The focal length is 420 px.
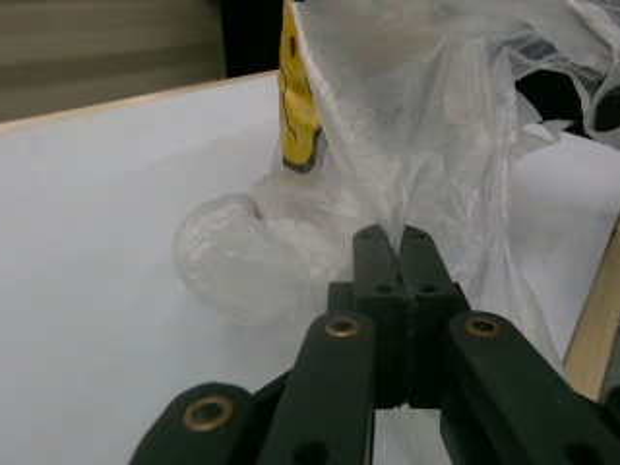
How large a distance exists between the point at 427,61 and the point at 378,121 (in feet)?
0.110

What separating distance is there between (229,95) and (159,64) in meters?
1.376

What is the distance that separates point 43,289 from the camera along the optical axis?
0.268 metres

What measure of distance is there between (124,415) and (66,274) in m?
0.114

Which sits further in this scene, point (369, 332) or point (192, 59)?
point (192, 59)

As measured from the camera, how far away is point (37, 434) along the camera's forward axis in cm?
19.8

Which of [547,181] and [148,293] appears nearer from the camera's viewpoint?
[148,293]

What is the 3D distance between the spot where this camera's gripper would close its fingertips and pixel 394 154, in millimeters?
56

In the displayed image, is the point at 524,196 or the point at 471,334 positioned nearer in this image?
the point at 471,334

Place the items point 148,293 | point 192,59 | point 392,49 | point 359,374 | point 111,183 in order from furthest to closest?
point 192,59 > point 111,183 > point 148,293 > point 392,49 > point 359,374

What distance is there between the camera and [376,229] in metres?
0.135

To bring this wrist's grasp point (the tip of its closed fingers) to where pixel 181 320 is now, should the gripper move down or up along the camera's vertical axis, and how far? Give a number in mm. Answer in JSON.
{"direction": "down", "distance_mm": 44}

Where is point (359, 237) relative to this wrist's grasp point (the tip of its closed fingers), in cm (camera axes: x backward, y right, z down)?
(-1.4, -0.5, -0.6)

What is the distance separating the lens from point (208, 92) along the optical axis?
1.845ft

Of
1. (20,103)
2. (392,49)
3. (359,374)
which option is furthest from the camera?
(20,103)

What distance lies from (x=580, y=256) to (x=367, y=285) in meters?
0.318

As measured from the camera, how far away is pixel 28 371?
224 mm

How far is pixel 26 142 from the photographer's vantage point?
1.354 ft

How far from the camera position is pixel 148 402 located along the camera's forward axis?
0.214m

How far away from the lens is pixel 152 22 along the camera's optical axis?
164.6 cm

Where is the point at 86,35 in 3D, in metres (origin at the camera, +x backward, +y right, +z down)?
(-1.496, -0.754, -0.668)

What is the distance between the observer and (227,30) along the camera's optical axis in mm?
1468

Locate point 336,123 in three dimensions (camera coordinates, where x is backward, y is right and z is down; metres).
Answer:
(-0.159, 0.010, -0.041)

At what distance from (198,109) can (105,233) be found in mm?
251

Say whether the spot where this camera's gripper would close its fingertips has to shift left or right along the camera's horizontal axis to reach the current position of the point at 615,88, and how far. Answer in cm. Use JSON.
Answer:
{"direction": "right", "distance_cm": 14.3}

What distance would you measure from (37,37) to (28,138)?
4.104 ft

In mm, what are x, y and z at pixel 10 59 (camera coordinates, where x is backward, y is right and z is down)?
(-1366, -907, -529)
